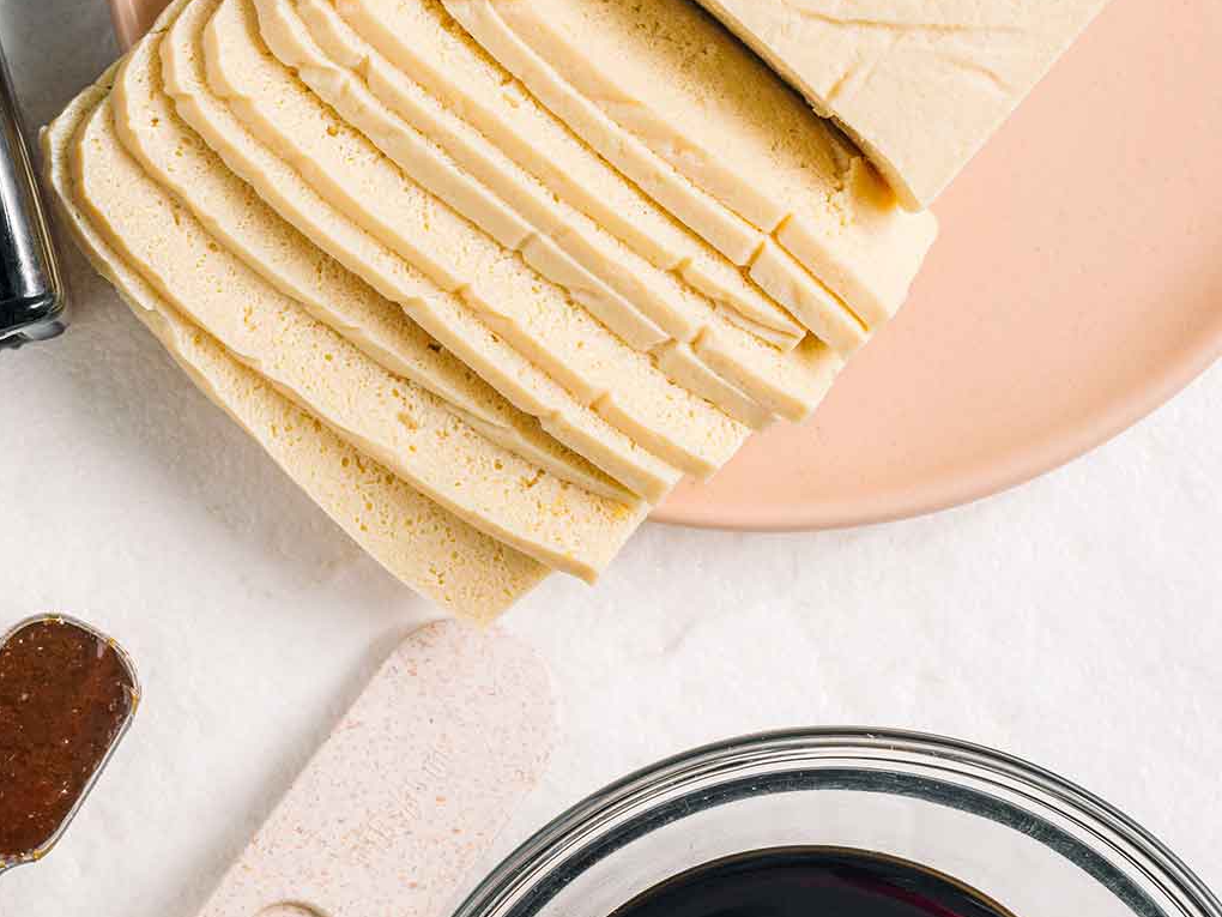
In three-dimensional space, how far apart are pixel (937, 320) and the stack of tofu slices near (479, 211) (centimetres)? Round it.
Approx. 6 cm
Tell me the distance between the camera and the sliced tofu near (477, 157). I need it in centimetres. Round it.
Approx. 31 cm
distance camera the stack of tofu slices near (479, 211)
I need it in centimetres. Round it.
Approx. 31 cm
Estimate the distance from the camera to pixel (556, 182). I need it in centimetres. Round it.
Approx. 31 cm
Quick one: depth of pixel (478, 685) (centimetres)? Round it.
Approx. 34 cm
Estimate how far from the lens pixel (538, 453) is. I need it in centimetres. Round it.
Approx. 32 cm
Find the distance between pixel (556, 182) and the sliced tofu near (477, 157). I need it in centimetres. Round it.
Approx. 1 cm
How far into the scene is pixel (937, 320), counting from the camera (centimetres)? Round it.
Approx. 33 cm
